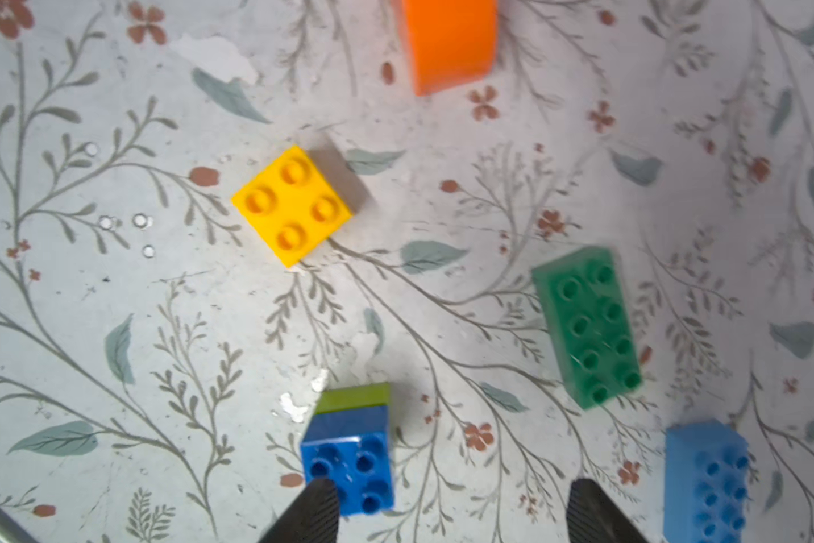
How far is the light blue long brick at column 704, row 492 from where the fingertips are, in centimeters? Approximately 16.6 centimeters.
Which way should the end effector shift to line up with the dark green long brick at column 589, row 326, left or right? Confirmed: right.
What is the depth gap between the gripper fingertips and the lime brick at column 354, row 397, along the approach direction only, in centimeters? The lime brick at column 354, row 397: 6.8 centimeters.
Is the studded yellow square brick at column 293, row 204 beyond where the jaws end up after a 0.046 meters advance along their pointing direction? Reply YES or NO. YES
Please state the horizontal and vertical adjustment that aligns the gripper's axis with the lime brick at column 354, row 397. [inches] The in-plane displacement from the gripper axis to the lime brick at column 354, row 397 amounts to 1.7 inches left and 1.2 inches down.
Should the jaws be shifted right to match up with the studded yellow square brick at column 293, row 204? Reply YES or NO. NO
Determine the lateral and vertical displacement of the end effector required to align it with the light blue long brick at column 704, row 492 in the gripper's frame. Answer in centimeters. To line the gripper up with the light blue long brick at column 704, row 492 in its own frame, it should move 12.6 centimeters right and 8.5 centimeters down.
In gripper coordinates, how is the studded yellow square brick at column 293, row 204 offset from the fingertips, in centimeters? Go 6.2 centimeters left, 4.9 centimeters up and 8.0 centimeters forward.
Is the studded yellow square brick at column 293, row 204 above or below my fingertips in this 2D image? The studded yellow square brick at column 293, row 204 appears above the fingertips in the 2D image.
